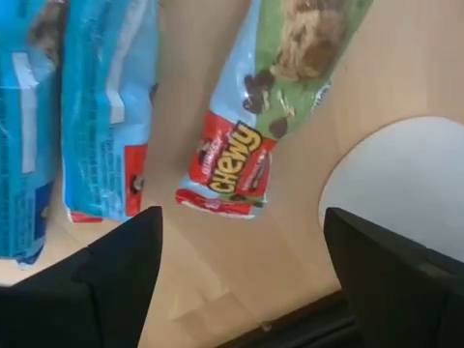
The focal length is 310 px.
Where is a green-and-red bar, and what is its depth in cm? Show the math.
Position in the image: (273, 107)
Opposite edges: (220, 74), (308, 117)
Span in pixels = sqrt((308 - 220)^2 + (117 - 74)^2) = 98 px
Real span: about 3.8 cm
Distance from the camera = focal length * real span / span in pixels = 310 * 3.8 / 98 = 12.0 cm
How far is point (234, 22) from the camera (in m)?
0.12
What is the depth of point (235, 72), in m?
0.11
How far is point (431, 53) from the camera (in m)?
0.14
